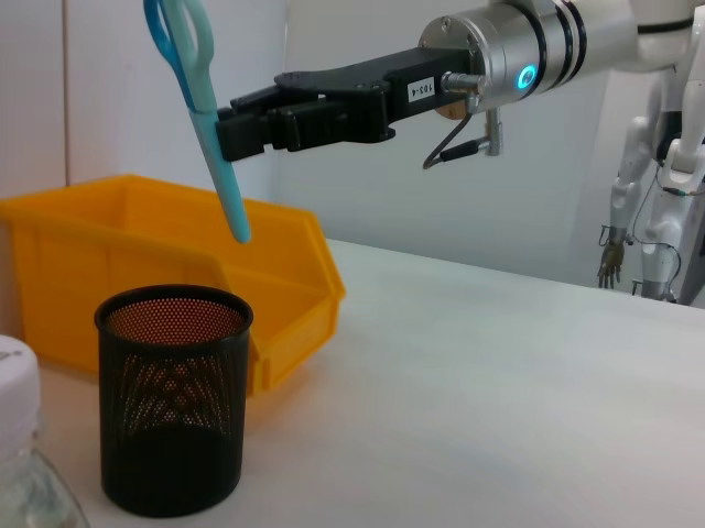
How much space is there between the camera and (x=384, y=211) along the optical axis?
874mm

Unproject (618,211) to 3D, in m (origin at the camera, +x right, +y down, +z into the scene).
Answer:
(0.865, -0.175, 2.139)

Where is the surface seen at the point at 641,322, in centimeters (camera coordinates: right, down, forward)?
(30.6, 5.8, 69.9)

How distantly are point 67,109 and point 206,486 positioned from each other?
0.32 m

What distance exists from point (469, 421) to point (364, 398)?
0.08m

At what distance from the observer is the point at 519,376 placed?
1.827 ft

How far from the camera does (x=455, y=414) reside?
49.0 cm

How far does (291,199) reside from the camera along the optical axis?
90.6cm

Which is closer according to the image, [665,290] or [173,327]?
[173,327]

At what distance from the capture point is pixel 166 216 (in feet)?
1.86

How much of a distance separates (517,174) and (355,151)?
204 mm

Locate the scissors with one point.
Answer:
(204,114)

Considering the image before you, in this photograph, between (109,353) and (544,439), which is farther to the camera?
(544,439)

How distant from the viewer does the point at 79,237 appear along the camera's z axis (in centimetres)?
44.7

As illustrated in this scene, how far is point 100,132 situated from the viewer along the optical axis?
1.832 ft

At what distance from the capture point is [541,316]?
2.262 feet

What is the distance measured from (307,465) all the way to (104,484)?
0.12 meters

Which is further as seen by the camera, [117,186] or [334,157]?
[334,157]
